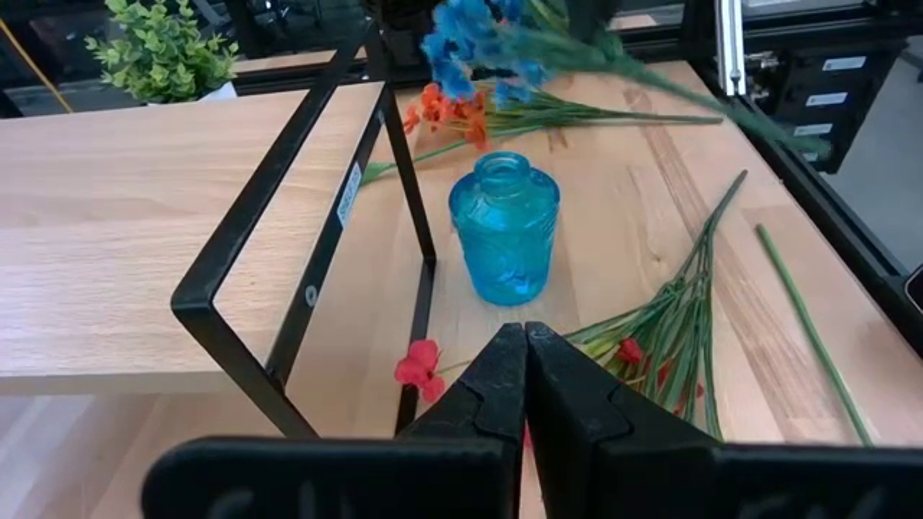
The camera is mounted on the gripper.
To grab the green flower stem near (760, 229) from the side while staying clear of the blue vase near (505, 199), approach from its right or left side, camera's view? right
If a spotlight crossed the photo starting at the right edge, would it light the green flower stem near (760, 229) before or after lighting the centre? before
